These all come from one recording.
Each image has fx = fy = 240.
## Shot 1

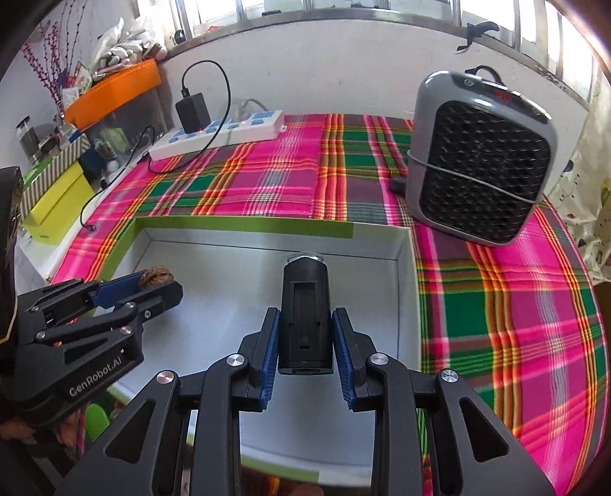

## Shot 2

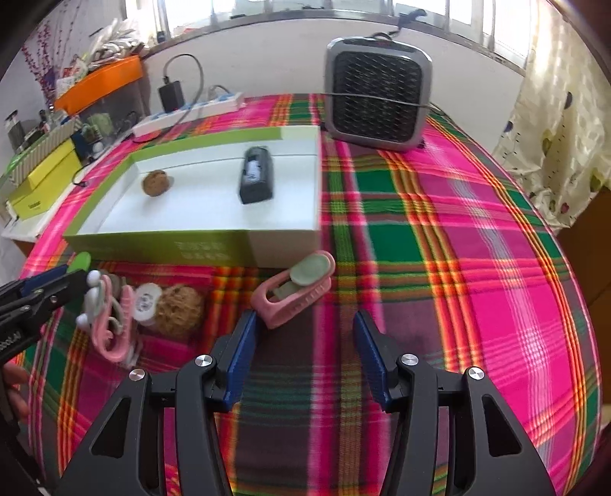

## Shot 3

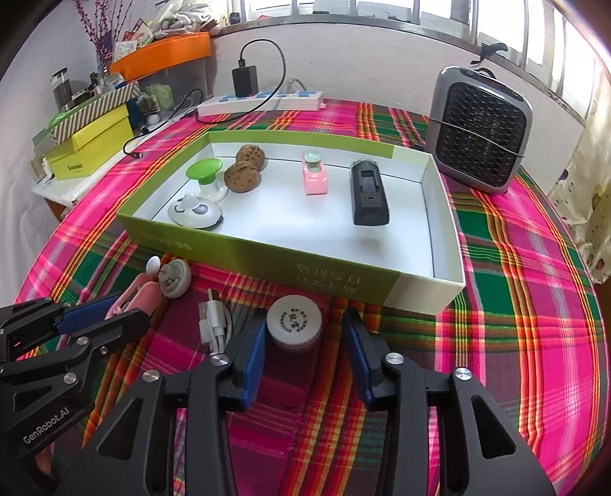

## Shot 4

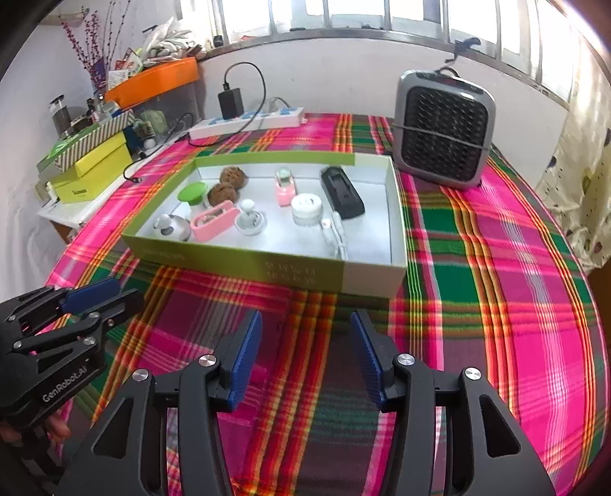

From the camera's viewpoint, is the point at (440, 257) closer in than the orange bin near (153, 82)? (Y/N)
Y.
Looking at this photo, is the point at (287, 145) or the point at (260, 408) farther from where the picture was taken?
The point at (287, 145).
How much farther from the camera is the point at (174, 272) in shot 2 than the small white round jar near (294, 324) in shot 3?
1.7 inches.
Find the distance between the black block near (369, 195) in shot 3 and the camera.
6.4 inches.
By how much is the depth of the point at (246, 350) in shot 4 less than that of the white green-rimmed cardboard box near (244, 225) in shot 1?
3.2 inches.
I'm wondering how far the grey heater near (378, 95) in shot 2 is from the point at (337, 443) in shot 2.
11.1 inches.
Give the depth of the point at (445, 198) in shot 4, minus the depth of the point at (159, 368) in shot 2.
4.4 inches.
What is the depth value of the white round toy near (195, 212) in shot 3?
6.1 inches.
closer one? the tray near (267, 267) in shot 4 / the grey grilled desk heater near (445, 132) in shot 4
The tray.
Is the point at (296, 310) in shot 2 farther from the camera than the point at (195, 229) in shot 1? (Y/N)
N.
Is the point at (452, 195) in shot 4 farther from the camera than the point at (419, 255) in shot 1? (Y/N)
Y.
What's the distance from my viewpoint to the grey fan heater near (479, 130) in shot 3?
6.3 inches.
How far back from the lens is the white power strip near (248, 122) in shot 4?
14.6 inches.
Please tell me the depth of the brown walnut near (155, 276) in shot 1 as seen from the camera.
5.7 inches.
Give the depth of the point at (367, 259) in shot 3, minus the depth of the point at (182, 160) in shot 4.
-8.1 inches.
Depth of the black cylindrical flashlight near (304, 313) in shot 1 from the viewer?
4.4 inches.
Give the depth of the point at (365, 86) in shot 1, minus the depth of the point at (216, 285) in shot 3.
8.1 inches.
